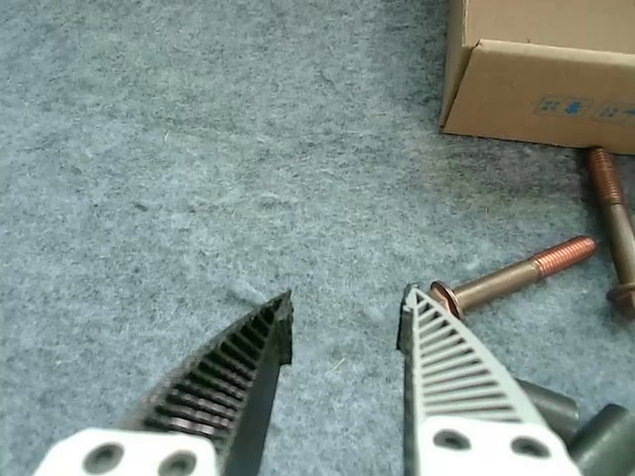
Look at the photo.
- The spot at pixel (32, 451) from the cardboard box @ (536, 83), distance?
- 234 mm.
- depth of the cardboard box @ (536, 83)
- 168 mm.
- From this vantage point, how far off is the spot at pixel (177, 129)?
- 224 mm.
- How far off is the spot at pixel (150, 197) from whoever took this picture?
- 208 mm.
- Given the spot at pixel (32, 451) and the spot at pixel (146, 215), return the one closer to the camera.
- The spot at pixel (32, 451).
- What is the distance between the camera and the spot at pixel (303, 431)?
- 164 mm.
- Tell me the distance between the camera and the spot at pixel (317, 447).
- 162 mm.
